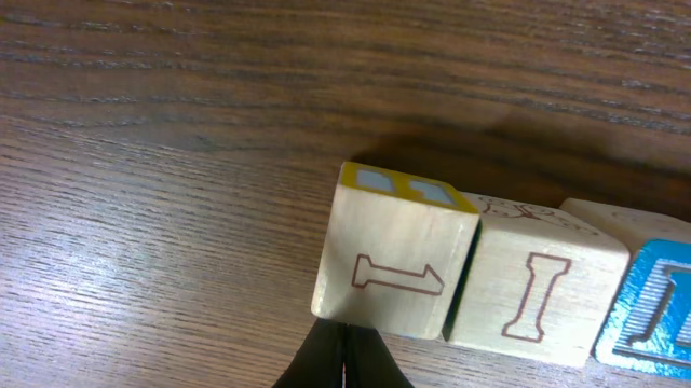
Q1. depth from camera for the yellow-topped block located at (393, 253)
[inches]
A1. 2.9 in.

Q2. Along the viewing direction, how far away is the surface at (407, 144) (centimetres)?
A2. 9.8 cm.

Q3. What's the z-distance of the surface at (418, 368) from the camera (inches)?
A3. 4.5 in.

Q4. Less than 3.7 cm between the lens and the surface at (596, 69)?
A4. Nope.

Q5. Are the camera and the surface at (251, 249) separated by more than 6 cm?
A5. Yep.

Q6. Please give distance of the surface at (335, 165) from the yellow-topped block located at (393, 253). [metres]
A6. 0.037 m.

